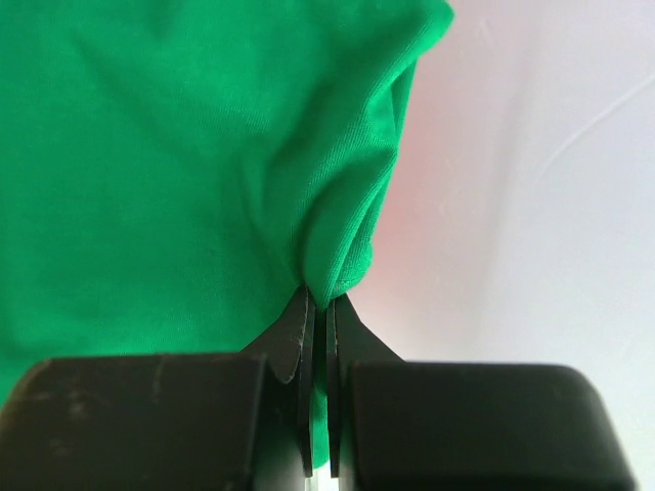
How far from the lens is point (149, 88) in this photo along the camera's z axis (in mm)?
162

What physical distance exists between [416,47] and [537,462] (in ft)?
0.490

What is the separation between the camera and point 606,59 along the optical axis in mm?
174

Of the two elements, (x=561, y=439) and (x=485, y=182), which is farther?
(x=485, y=182)

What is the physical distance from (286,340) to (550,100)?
0.181 meters

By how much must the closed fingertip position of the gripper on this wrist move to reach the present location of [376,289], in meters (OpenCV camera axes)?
(0.040, 0.017, 0.166)

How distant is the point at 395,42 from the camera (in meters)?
0.149

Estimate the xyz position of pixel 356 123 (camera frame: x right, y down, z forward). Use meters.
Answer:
(0.010, -0.042, 0.139)

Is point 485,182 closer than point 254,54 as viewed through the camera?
No

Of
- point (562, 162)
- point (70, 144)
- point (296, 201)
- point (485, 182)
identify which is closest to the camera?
point (296, 201)

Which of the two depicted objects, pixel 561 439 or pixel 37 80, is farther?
pixel 37 80

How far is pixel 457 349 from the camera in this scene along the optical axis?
288mm

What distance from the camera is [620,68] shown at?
17.2 centimetres

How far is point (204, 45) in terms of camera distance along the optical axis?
0.159 meters

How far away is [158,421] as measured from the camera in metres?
0.031

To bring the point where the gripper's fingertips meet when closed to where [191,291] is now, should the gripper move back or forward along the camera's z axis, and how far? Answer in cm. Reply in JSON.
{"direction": "forward", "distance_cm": 3.4}

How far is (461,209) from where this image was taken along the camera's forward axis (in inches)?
9.60

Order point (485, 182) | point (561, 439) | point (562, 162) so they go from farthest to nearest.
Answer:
point (485, 182), point (562, 162), point (561, 439)

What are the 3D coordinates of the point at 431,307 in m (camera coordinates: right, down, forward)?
(0.074, 0.045, 0.288)

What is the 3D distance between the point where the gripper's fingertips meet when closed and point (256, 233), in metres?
0.041

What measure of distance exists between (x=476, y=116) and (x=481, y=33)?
0.132 feet

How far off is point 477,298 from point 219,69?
0.204 metres

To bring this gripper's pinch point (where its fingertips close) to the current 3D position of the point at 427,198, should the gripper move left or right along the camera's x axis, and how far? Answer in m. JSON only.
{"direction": "right", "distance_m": 0.065}

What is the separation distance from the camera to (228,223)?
175 millimetres

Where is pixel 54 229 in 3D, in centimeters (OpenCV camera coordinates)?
(-12.3, -0.7, 17.7)

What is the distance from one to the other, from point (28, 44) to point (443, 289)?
0.256 meters

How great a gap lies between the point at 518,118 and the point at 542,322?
0.122 metres
